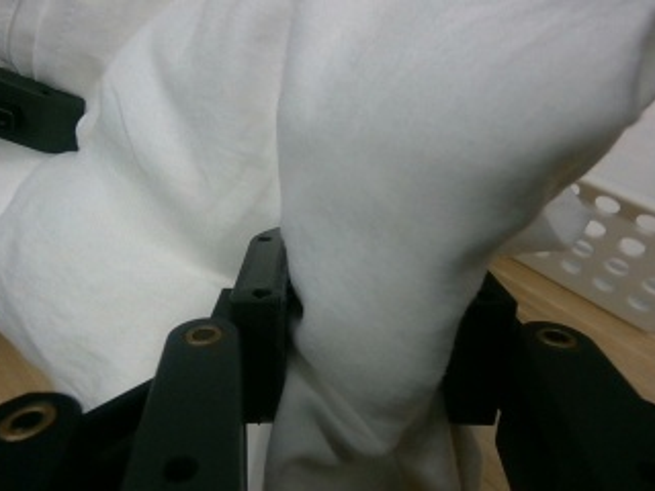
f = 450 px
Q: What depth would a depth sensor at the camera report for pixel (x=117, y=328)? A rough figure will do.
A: 0.10 m.
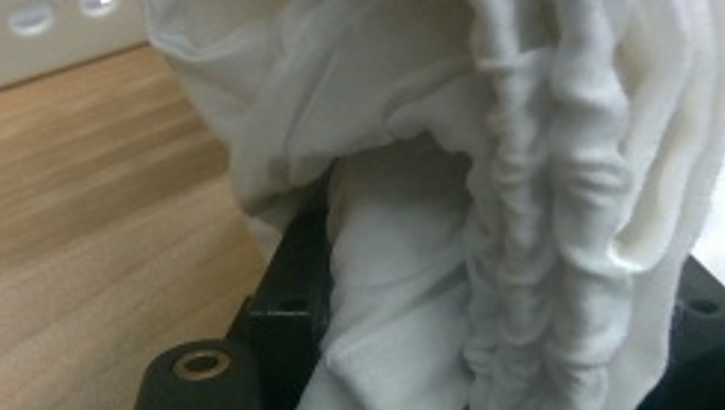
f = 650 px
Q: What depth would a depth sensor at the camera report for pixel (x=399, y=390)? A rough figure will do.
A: 0.07 m.
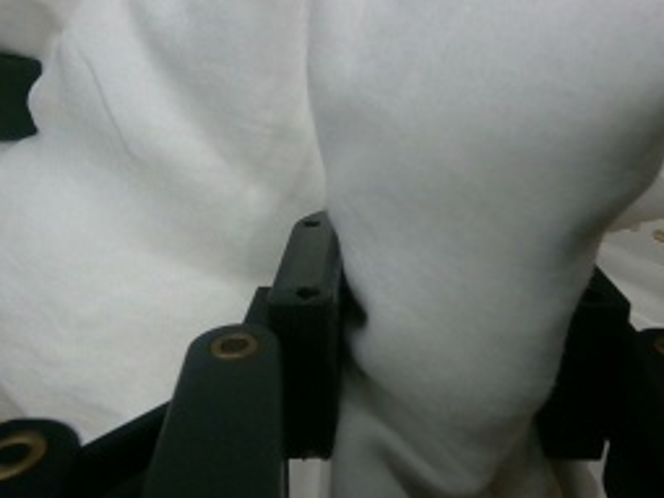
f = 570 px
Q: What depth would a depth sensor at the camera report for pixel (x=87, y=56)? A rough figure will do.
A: 0.12 m.
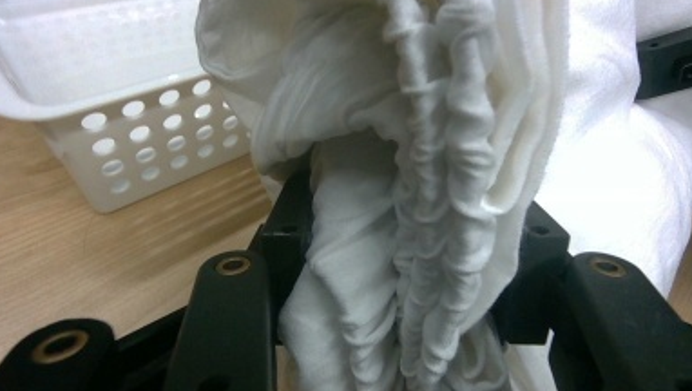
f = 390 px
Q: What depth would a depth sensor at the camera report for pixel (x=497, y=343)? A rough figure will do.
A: 0.08 m.
